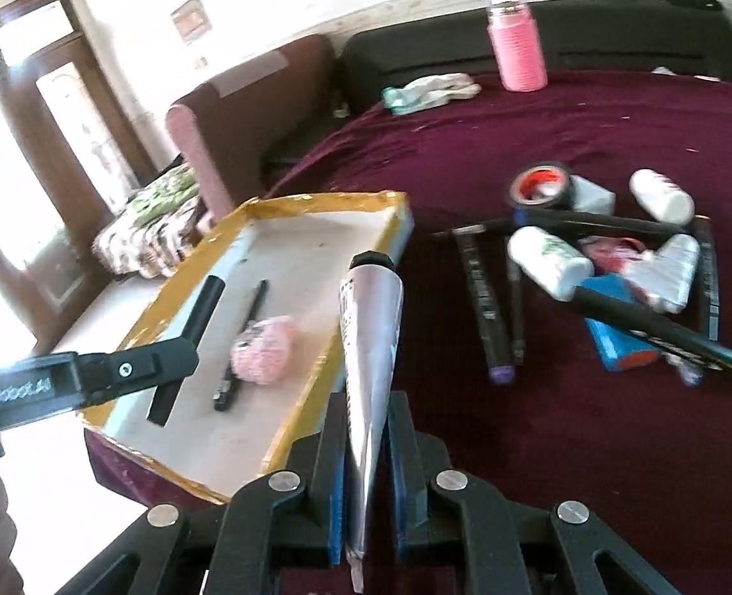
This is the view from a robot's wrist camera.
From where the camera stands, is the blue box at 618,340 or the silver tube at 369,346 closer? -> silver tube
Distance of the silver tube at 369,346 relative to the spot at pixel 316,89? Measure in centimeters. Leave out the unit. -> 183.2
Please estimate how far the maroon cloth at 608,462 lies from the blue box at 618,340. Measure in centimeters. Leave out the unit. -> 6.9
What's the camera depth reading for the maroon cloth at 608,462? Measure in centimeters. Leave out the unit. -> 15.8
How far apart, point to point, are the spot at pixel 374,198 and the spot at pixel 326,125? Measure in centimeters. Leave out the unit. -> 139.6
Okay, the spot at pixel 316,89 versus the spot at pixel 374,198: which one's closer to the camera? -> spot at pixel 374,198
Estimate the real-world distance between the spot at pixel 96,93 and the spot at pixel 497,177. Measure in centimeters. Leave out the unit. -> 344.2
